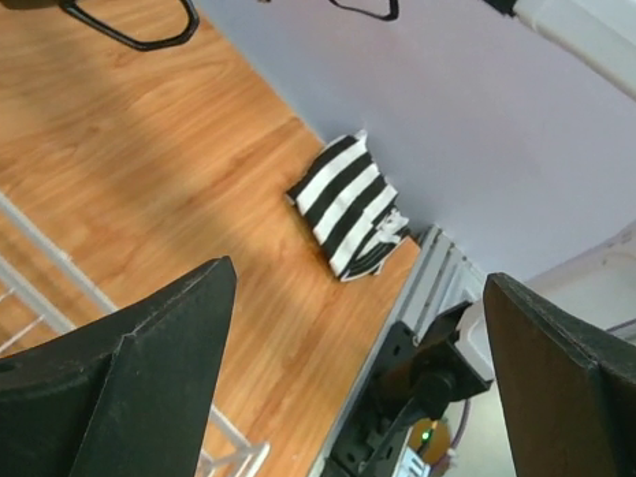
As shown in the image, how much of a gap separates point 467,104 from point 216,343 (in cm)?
63.1

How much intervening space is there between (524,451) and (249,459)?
0.901 ft

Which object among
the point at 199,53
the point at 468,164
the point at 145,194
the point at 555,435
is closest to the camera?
the point at 555,435

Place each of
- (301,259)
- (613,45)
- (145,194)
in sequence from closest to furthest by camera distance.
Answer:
(613,45) < (145,194) < (301,259)

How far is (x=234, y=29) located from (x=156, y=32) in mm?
166

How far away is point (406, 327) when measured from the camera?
0.67 meters

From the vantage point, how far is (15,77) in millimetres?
500

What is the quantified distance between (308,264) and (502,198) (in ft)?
1.03

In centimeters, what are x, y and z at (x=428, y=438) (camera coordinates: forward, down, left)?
(60.3, 22.4, -12.5)

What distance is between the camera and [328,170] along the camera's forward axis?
676 millimetres

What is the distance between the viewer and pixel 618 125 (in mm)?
620

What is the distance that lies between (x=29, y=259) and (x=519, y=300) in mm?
422

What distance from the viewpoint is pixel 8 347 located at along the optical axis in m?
0.40

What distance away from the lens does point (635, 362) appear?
0.08 m

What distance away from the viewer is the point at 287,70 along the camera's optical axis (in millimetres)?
777

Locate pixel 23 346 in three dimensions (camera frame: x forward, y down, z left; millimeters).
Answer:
(410, 78, 214)

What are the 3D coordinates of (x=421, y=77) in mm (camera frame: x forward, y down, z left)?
(696, -216, -139)

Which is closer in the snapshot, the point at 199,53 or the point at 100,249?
the point at 100,249

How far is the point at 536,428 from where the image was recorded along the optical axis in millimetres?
101

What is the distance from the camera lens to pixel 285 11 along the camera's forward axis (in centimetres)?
72.9

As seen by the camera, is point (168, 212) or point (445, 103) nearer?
point (168, 212)

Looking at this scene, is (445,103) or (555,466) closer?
(555,466)

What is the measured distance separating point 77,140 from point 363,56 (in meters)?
0.39
